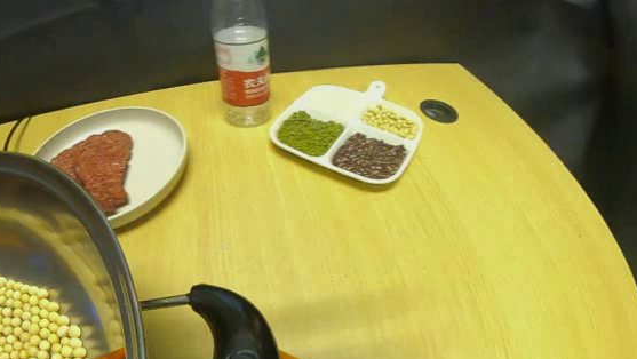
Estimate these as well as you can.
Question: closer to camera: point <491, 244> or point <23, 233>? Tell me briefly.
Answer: The closer one is point <23, 233>.

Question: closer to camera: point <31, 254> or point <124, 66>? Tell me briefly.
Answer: The closer one is point <31, 254>.

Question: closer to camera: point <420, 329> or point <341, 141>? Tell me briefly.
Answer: The closer one is point <420, 329>.

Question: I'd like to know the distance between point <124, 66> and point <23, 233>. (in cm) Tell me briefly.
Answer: Close to 42.8 cm.

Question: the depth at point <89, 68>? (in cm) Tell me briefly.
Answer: 45.9 cm.

